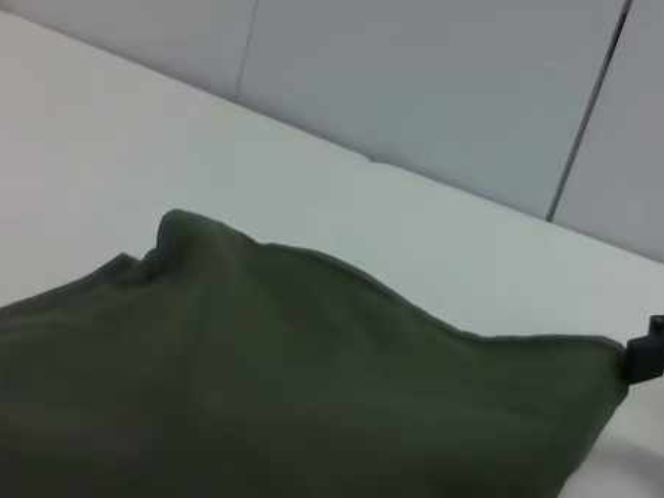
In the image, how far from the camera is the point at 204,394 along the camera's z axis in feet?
1.28

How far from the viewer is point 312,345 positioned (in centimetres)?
46.4

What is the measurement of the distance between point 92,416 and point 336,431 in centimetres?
10.4

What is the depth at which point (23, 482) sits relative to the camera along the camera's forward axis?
0.997 ft

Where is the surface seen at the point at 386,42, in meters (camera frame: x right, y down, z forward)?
(0.056, -0.211, 0.932)

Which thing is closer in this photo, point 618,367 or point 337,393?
point 337,393

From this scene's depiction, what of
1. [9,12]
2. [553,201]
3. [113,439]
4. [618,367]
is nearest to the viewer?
[113,439]

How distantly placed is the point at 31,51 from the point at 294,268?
0.58 m

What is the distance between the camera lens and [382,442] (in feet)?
1.28

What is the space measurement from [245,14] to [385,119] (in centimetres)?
20.3

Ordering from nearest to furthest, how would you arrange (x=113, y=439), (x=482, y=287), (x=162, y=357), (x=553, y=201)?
(x=113, y=439), (x=162, y=357), (x=482, y=287), (x=553, y=201)

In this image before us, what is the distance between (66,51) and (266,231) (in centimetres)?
52.3

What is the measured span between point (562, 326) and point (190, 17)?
619mm

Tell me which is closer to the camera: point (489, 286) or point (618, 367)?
point (618, 367)

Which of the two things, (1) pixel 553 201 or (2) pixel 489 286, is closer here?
(2) pixel 489 286

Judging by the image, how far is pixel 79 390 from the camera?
0.37m

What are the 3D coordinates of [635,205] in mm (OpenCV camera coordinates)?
(277, -39, 849)

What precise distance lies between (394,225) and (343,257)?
124mm

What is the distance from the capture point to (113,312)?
440mm

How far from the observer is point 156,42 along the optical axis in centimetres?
106.6

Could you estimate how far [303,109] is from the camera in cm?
99.3

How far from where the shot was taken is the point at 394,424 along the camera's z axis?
16.09 inches

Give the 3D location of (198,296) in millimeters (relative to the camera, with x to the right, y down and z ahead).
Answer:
(-72, 26, 486)
